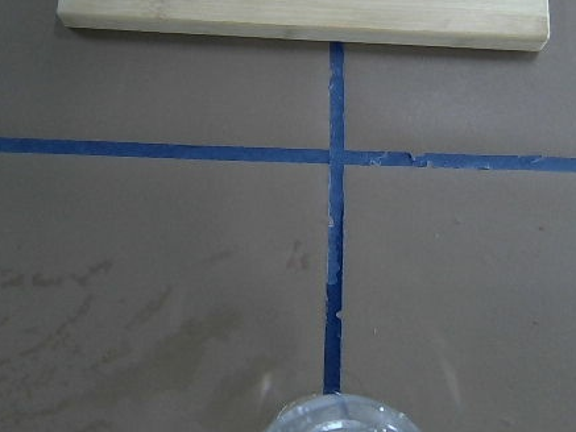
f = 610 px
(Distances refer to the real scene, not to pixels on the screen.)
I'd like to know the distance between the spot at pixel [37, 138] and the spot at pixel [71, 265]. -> 89 mm or so.
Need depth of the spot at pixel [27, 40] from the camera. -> Approximately 422 mm.
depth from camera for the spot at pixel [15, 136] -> Its depth is about 406 mm.
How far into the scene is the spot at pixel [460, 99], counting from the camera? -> Roughly 411 mm.
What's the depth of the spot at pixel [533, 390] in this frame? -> That's 365 mm.
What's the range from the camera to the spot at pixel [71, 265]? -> Close to 385 mm.
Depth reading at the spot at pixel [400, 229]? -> 389 mm from the camera.
